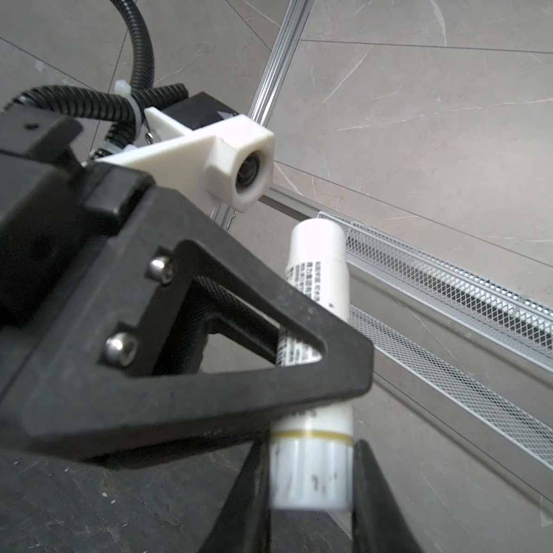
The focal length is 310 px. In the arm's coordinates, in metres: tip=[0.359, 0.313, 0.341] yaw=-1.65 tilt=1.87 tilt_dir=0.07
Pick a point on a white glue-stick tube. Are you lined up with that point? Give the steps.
White glue-stick tube: pixel (313, 436)
Going straight down, the gripper lands at: (310, 453)
Gap right in the picture ≈ -0.004 m
Gap up in the picture ≈ -0.011 m, ignoring height (the point only appears above the landing spot because of the viewpoint)
Picture right, in the arm's axes = (cos(yaw), sin(yaw)) = (cos(-1.65), sin(-1.65)) = (-0.079, -0.997)
Picture up, in the arm's axes = (-sin(yaw), cos(yaw)) = (0.997, -0.079)
Move = gap right × picture right + gap up × picture up = -0.004 × (-0.079, -0.997) + (-0.011) × (0.997, -0.079) = (-0.011, 0.005) m
New position = tip + move = (0.359, 0.313) + (-0.011, 0.005) = (0.348, 0.318) m
Distance to move = √((-0.011)² + 0.005²) = 0.012 m
Lined up (within 0.02 m)? 0.012 < 0.02, so yes
